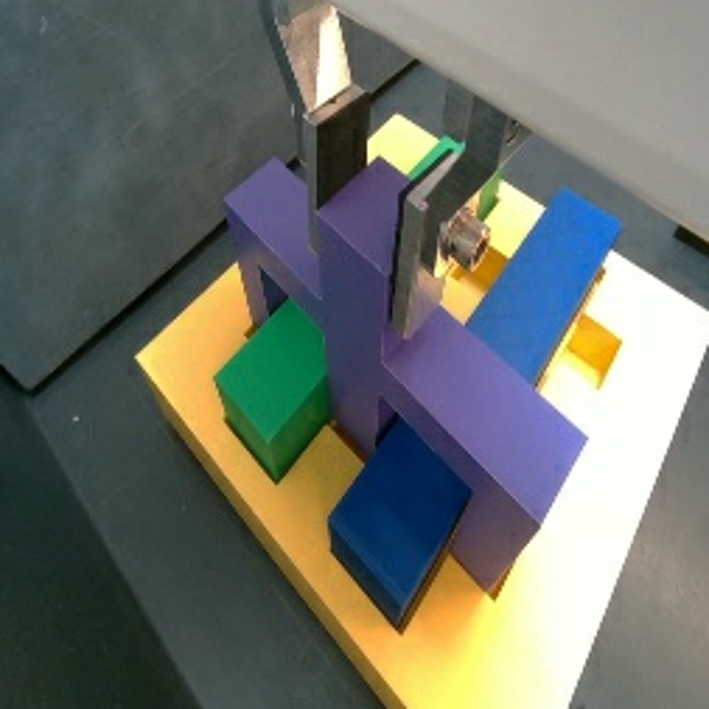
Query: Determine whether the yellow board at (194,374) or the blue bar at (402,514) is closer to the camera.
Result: the blue bar
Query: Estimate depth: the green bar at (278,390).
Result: approx. 0.192 metres
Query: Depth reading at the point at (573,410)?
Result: approx. 0.222 metres
